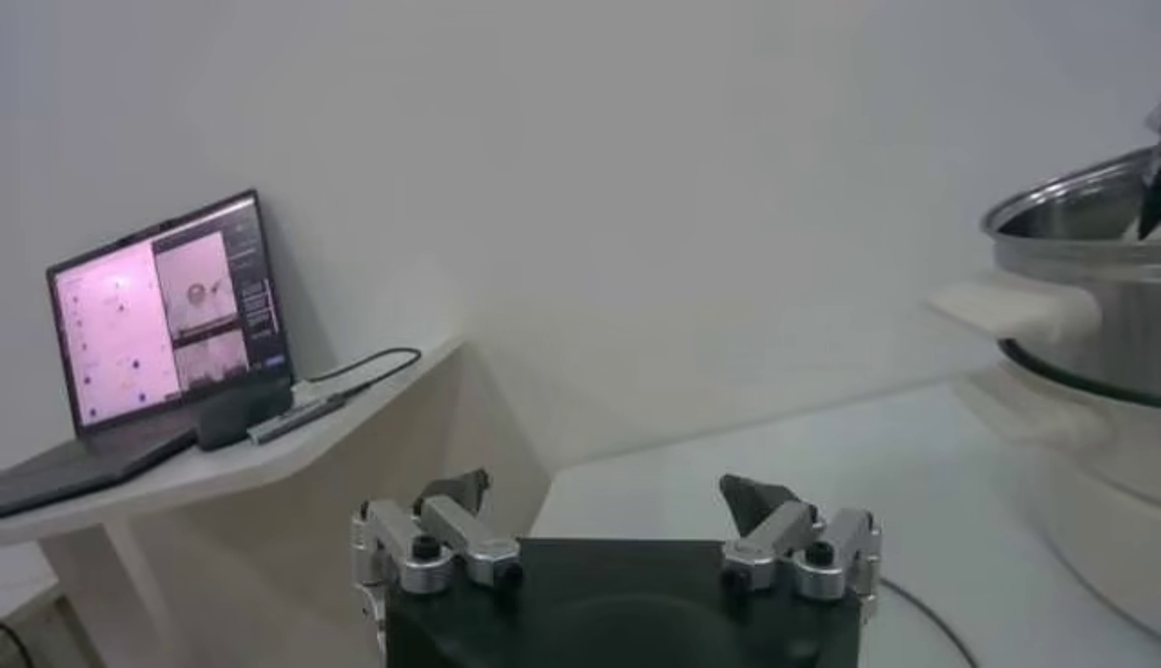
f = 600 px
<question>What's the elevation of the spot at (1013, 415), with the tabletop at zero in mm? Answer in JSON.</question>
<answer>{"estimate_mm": 127}</answer>
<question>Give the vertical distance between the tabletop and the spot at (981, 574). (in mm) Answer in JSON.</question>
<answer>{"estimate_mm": 0}</answer>
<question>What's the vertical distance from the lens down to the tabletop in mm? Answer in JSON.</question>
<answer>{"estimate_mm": 306}</answer>
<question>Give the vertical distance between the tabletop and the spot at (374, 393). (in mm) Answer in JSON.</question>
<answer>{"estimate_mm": 202}</answer>
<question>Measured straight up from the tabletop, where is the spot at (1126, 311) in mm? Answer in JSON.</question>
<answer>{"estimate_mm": 187}</answer>
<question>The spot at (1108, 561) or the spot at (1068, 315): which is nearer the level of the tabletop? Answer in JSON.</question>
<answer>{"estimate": "spot at (1108, 561)"}</answer>
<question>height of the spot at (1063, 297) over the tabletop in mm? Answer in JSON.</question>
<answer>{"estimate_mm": 193}</answer>
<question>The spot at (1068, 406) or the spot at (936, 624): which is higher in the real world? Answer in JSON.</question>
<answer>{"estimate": "spot at (1068, 406)"}</answer>
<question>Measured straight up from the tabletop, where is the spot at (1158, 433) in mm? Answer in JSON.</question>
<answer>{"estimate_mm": 128}</answer>
